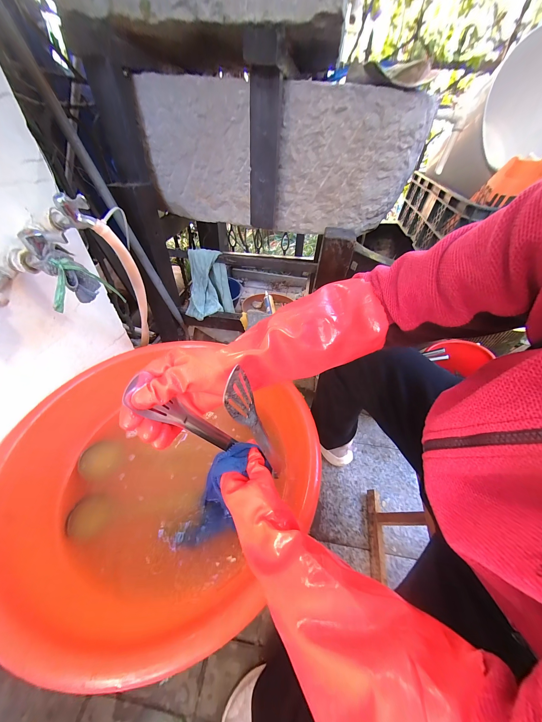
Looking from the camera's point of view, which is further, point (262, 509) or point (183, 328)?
point (183, 328)

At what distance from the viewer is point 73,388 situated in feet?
1.772

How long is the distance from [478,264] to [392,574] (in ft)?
2.414

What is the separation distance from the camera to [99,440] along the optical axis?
1.900ft

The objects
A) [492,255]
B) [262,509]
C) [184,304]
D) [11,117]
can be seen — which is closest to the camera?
[492,255]

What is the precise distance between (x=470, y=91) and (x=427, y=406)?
1.927 metres

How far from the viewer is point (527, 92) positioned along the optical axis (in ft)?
2.093

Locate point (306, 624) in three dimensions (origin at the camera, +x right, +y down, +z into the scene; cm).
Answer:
(3.0, 22.6, 20.2)

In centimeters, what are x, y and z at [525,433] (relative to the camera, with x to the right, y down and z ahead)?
(17.7, 5.0, 16.5)

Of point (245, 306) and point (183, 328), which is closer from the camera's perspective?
point (183, 328)

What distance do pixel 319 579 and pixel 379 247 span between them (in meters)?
1.388

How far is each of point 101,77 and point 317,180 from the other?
558 millimetres

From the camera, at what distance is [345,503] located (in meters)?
0.691

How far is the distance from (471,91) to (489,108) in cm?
108.9

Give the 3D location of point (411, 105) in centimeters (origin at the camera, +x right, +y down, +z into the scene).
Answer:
(32.9, -59.7, 55.7)

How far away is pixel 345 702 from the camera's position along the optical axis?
0.562 feet

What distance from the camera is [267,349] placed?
277 mm

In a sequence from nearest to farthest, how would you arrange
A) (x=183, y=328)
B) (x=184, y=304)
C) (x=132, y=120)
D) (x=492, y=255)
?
1. (x=492, y=255)
2. (x=132, y=120)
3. (x=183, y=328)
4. (x=184, y=304)

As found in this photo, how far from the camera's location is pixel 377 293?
0.290 m

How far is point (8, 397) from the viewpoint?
1.514 ft

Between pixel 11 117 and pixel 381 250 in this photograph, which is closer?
pixel 11 117

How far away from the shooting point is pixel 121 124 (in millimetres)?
633

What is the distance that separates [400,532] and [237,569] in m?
0.486
